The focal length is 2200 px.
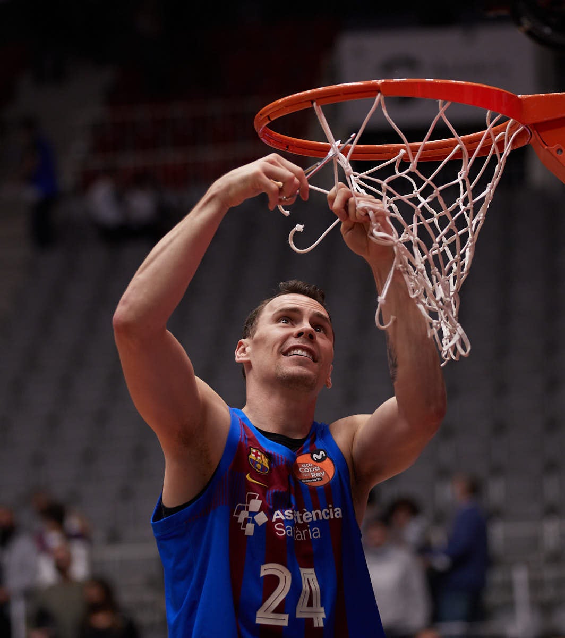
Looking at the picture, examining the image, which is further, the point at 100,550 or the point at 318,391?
the point at 100,550

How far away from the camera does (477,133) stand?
783 centimetres

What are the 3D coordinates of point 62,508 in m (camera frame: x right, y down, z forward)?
(-1.75, 1.51, 17.59)

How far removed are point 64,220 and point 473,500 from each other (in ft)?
46.9

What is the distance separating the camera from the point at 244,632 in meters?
6.45

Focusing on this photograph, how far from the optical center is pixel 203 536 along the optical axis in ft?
21.8

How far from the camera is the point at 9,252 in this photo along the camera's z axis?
29.2m

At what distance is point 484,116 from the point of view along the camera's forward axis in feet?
61.2

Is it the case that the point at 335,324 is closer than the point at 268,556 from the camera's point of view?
No

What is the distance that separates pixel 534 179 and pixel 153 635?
12.3m

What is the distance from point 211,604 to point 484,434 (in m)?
14.7

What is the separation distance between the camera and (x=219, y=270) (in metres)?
26.5

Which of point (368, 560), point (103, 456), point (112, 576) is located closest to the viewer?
point (368, 560)

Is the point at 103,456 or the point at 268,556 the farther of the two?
the point at 103,456

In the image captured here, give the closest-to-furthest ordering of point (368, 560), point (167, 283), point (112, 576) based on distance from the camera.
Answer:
point (167, 283)
point (368, 560)
point (112, 576)

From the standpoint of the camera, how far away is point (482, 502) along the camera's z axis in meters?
19.2

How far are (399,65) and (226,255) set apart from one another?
10.4 feet

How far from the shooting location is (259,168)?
642cm

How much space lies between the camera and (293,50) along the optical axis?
31.8 m

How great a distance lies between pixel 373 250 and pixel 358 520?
0.90 meters

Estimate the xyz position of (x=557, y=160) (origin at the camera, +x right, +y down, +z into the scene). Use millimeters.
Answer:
(875, -504, 7008)

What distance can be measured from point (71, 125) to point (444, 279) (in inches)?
997

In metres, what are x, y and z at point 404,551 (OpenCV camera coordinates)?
(0.85, 1.62, 15.31)
